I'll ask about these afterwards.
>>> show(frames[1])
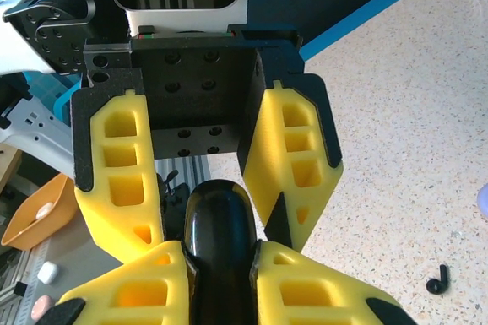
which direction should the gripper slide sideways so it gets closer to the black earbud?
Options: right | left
right
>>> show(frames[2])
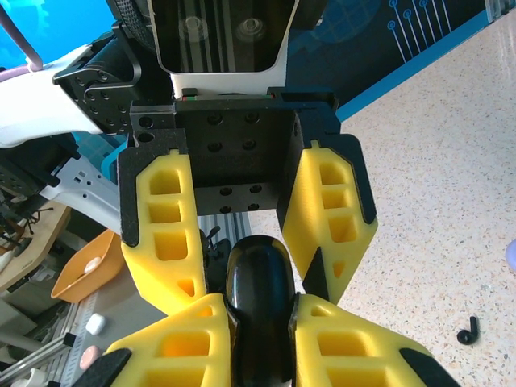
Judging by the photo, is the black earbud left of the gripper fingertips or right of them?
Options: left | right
right
